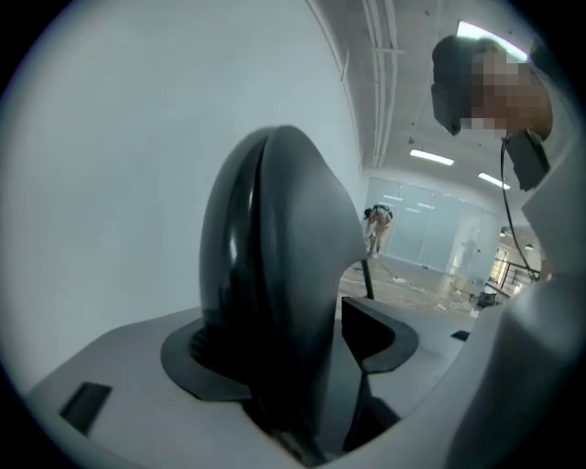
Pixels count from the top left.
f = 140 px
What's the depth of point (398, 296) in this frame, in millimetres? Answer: 1282
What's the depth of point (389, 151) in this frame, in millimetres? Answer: 3238
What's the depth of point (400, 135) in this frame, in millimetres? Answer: 2644
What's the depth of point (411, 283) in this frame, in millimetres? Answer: 1640
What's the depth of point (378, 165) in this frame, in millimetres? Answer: 3337
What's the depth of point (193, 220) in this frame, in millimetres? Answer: 294
